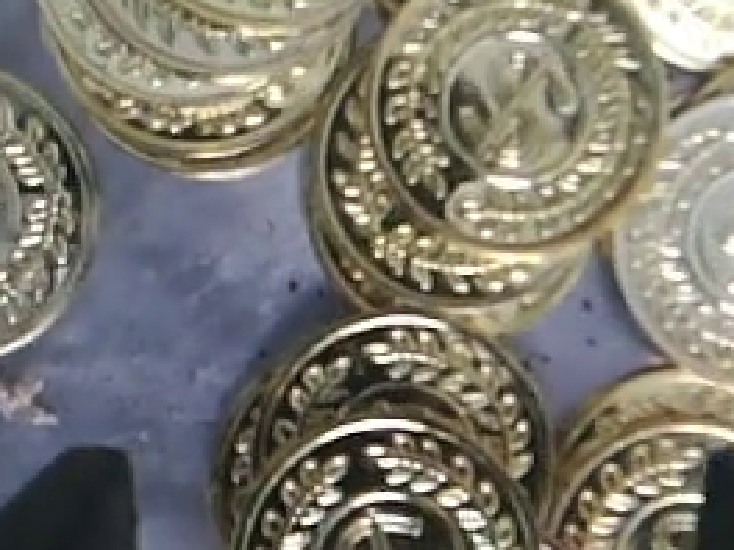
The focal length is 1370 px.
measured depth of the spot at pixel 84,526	0.102 m
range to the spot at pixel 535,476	0.159 m
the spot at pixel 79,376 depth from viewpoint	0.160 m
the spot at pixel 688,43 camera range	0.157 m
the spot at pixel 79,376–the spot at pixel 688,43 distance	0.080 m
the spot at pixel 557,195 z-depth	0.155 m
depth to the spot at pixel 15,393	0.157 m
